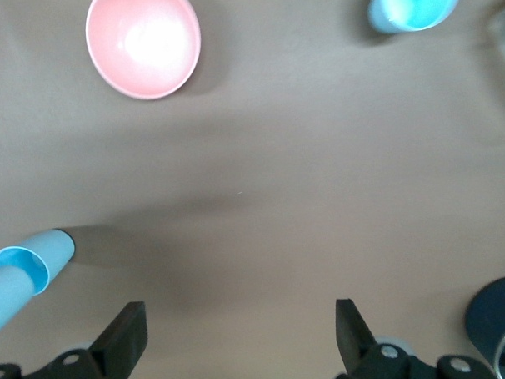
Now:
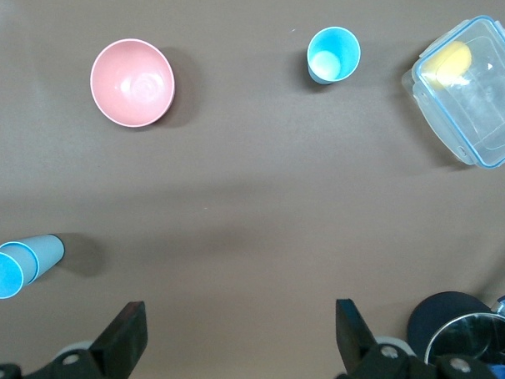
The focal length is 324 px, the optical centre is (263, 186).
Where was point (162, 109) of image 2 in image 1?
[183, 75]
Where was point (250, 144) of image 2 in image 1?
[294, 114]
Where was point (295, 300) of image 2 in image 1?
[343, 290]
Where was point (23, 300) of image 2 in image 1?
[34, 300]
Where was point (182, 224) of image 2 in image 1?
[213, 212]
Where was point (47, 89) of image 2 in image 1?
[27, 49]
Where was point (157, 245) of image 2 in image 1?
[184, 236]
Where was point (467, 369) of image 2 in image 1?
on the gripper
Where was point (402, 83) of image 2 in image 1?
[488, 29]
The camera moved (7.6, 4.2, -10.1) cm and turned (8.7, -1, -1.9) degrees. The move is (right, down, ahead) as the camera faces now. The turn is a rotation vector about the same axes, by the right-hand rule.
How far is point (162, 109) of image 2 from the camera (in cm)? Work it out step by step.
Match in image 1: (183, 75)
Lens distortion: small
Corrected for the turn = (183, 75) rotated by (-8.7, 1, 1.9) degrees = (195, 126)
Shift in x = 195 - 162 = 33 px
Pixels from centre = 195 - 263 = -68 px
Depth = (focal length · move right - pixels from centre · move ahead) / shift = (324 · 7.6 - (-68) · (-10.1)) / 33 = (2462.4 - 686.8) / 33 = 1775.6 / 33 = 53.8 cm
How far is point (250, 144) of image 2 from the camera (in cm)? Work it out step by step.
Match in image 1: (294, 114)
Lens distortion: small
Corrected for the turn = (294, 114) rotated by (-8.7, 1, 1.9) degrees = (301, 165)
Shift in x = 301 - 250 = 51 px
Pixels from centre = 301 - 263 = 38 px
Depth = (focal length · move right - pixels from centre · move ahead) / shift = (324 · 7.6 - 38 · (-10.1)) / 51 = (2462.4 - (-383.8)) / 51 = 2846.2 / 51 = 55.8 cm
